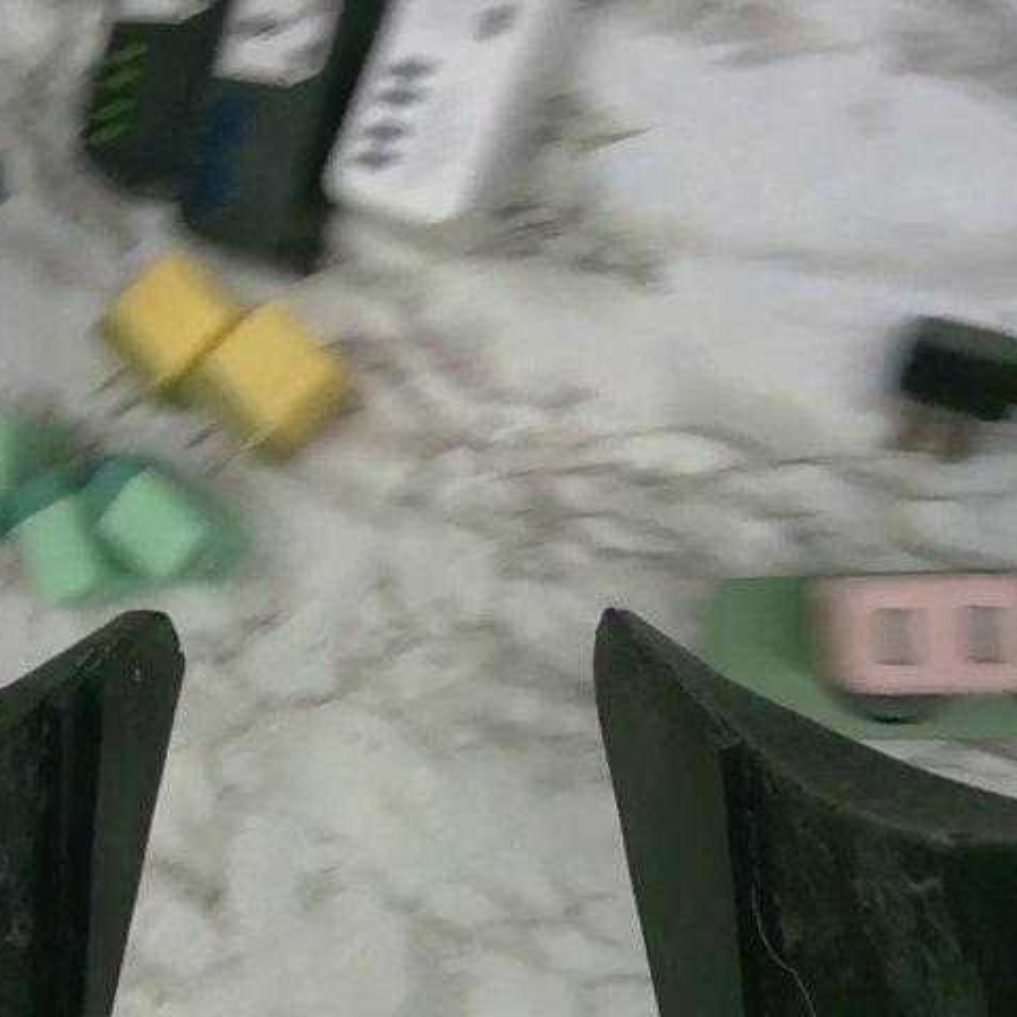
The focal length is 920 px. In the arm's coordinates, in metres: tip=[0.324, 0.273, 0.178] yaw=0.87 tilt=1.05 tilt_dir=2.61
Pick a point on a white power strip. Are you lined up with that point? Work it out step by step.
White power strip: at (467, 54)
Where the gripper would land if lowered straight down: (542, 643)
Offset right in the picture ≈ -0.012 m
Offset up in the picture ≈ 0.188 m
Picture right, in the arm's axes = (cos(yaw), sin(yaw)) = (cos(0.87), sin(0.87)) = (0.645, 0.764)
Picture up, in the arm's axes = (-sin(yaw), cos(yaw)) = (-0.764, 0.645)
Move = offset right × picture right + offset up × picture up = -0.012 × (0.645, 0.764) + 0.188 × (-0.764, 0.645) = (-0.151, 0.112) m
Goal = tip + move = (0.324, 0.273) + (-0.151, 0.112) = (0.173, 0.385) m
Distance to move = √((-0.151)² + 0.112²) = 0.188 m
Lined up (within 0.02 m)? 0.188 ≥ 0.02, so no
